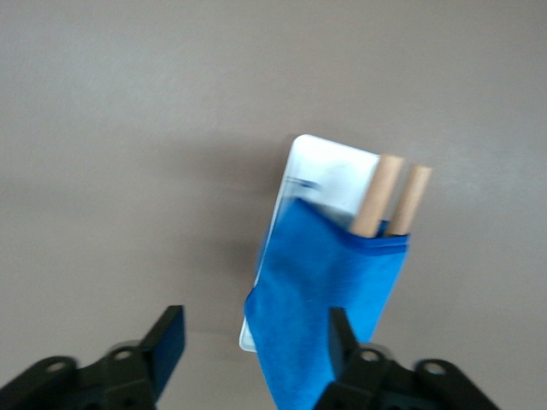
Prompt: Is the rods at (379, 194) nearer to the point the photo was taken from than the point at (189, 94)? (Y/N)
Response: Y

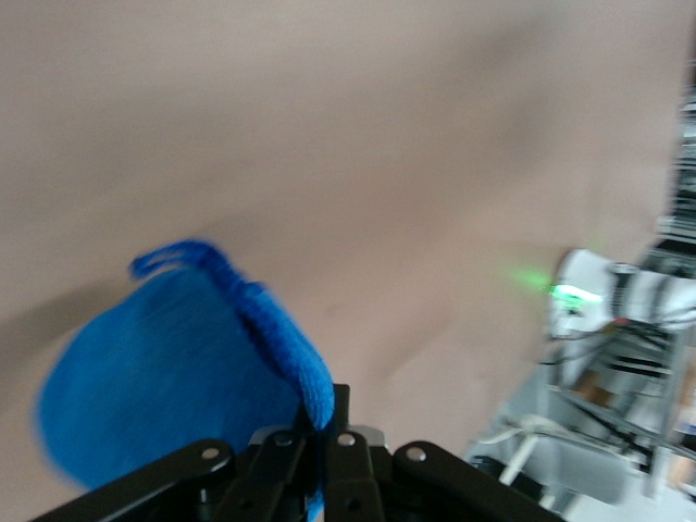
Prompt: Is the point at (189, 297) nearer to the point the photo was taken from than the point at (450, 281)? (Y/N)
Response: Y

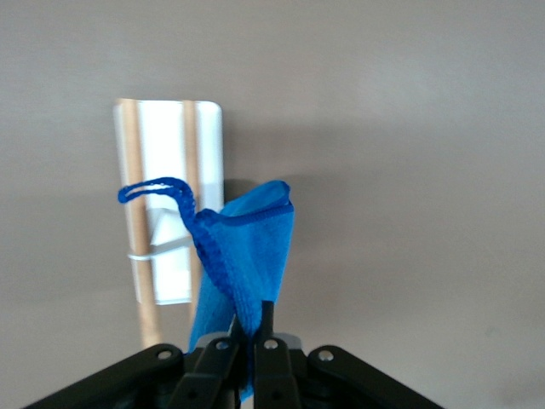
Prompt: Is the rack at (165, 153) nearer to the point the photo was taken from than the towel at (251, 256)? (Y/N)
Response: N

